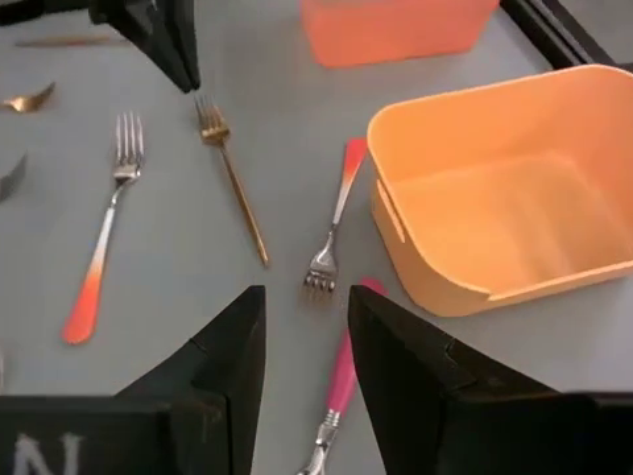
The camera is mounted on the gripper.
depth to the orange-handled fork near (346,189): 0.36m
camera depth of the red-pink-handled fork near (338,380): 0.27m
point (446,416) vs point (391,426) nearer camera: Point (446,416)
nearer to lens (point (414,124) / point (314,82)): Point (414,124)
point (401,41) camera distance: 0.43m
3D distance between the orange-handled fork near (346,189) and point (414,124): 0.07m
